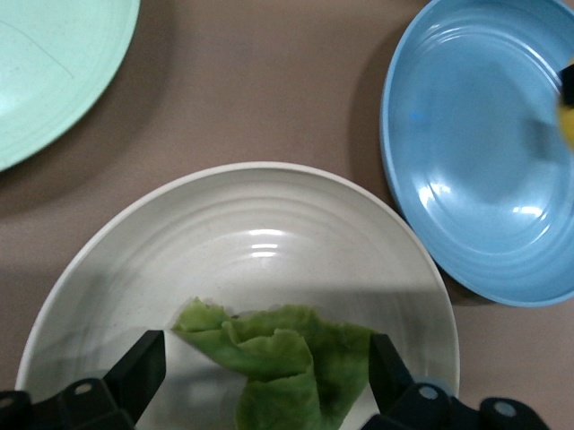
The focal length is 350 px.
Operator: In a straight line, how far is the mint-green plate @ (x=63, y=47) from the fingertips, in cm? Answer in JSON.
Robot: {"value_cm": 16.7}
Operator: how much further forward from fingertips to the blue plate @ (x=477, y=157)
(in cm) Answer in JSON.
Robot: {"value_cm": 6.8}
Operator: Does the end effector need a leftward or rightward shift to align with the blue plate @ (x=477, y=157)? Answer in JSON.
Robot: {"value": "right"}
